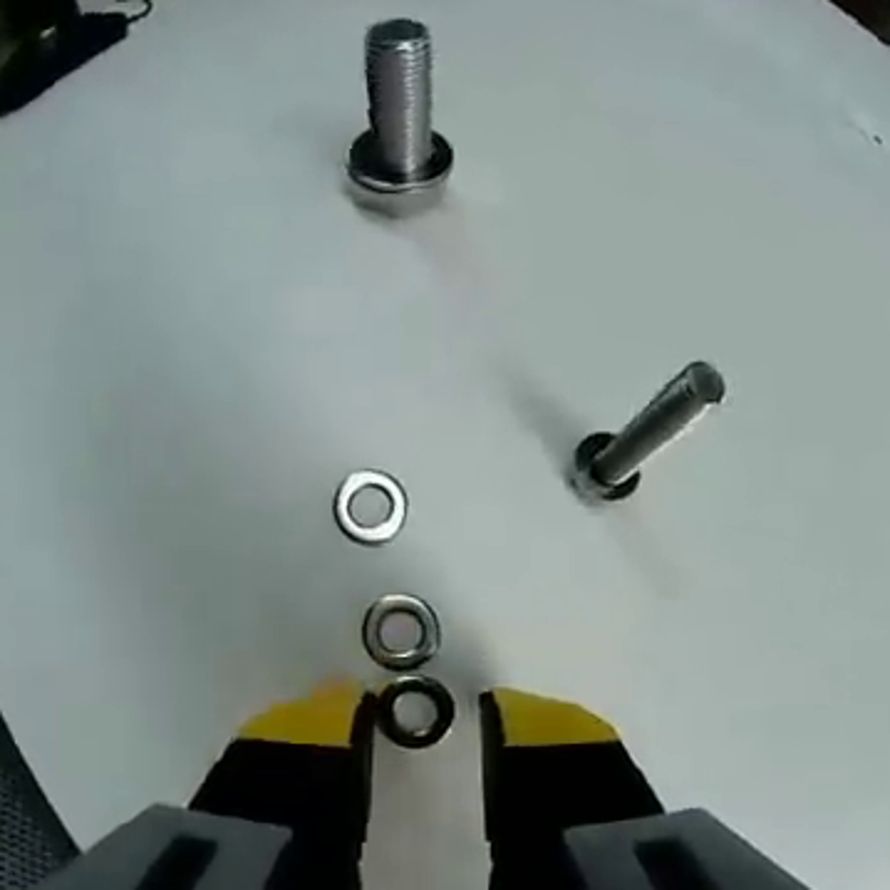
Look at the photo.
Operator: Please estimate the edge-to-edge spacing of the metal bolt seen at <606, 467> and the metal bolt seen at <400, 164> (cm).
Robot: 9.0cm
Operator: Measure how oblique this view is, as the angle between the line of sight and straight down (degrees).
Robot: 19 degrees
